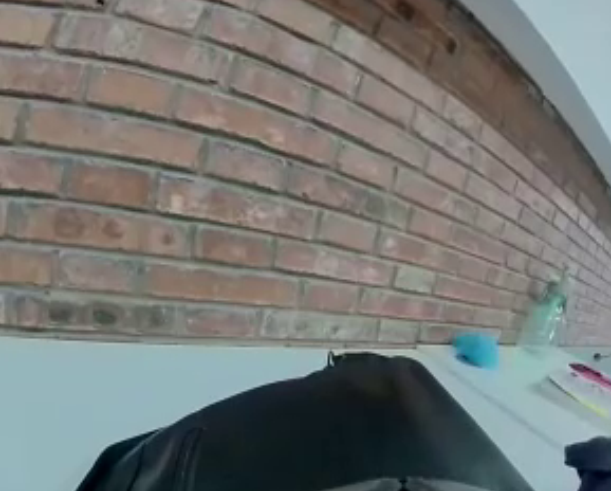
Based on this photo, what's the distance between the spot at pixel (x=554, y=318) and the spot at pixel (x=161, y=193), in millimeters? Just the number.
1030

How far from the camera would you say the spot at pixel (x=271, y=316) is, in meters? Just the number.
0.538

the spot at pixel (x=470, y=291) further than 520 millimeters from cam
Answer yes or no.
Yes.

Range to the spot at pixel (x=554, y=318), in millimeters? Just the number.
759

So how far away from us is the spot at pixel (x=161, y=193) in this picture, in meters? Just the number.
0.450

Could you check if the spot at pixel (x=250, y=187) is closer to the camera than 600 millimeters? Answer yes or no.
Yes.

